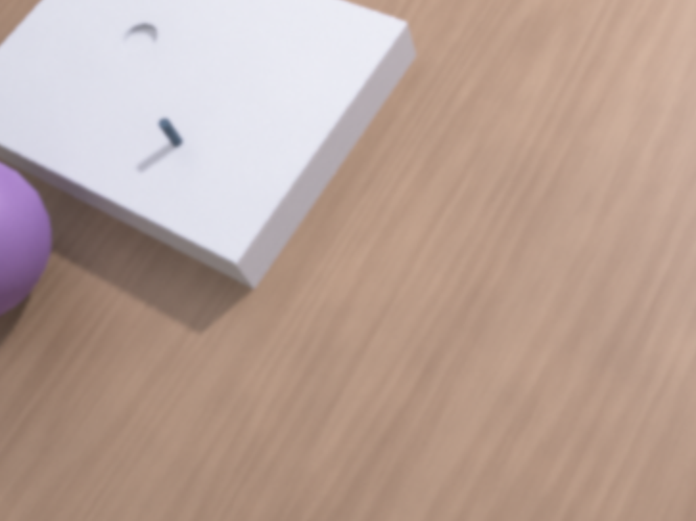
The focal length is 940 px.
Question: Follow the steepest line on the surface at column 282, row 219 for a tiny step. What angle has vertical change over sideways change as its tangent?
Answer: 90 degrees

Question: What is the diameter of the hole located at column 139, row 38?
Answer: 1.7 cm

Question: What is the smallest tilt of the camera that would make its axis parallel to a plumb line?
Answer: 31 degrees

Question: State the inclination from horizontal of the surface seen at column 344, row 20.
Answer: 0 degrees

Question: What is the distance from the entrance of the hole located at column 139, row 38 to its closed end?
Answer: 0.3 cm

